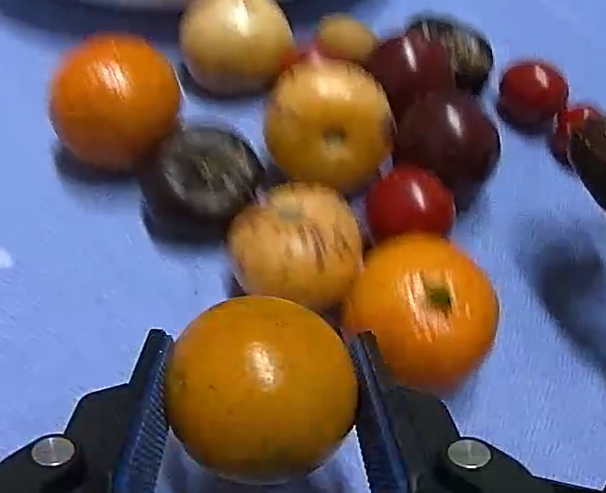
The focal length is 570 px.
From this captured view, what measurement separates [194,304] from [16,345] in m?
0.057

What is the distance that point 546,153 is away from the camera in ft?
0.770

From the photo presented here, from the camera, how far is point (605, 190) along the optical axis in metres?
0.150

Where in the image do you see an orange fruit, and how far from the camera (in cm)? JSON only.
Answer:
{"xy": [262, 386], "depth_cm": 9.6}

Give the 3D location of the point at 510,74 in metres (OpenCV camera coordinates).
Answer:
(0.094, -0.075, 0.234)

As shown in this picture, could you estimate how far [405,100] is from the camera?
0.207 m

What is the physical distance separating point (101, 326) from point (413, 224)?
101 millimetres

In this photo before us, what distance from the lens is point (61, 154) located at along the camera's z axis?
199 millimetres

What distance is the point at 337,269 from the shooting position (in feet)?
0.510

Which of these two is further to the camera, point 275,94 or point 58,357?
point 275,94

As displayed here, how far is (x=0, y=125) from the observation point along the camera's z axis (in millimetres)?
203

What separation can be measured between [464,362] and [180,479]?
8.1 cm

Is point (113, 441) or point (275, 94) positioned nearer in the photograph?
point (113, 441)

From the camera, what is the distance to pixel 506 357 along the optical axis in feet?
0.579

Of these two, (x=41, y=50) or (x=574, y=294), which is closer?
(x=574, y=294)

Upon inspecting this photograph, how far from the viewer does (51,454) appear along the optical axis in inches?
2.97

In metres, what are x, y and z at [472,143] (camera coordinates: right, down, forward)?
(0.058, -0.034, 0.184)

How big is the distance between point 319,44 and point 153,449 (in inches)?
6.79
